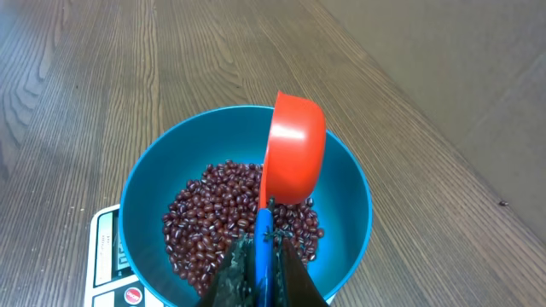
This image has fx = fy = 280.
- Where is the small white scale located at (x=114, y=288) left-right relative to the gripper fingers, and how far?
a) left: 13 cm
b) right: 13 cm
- a
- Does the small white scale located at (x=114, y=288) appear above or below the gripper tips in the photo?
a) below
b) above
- a
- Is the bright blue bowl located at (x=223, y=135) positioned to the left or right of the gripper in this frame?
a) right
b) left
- b
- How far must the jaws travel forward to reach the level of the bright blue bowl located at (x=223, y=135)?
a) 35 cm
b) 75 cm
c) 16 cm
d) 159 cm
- c
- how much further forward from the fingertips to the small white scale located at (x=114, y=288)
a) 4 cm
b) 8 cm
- b
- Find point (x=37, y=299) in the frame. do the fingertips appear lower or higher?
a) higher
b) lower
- a
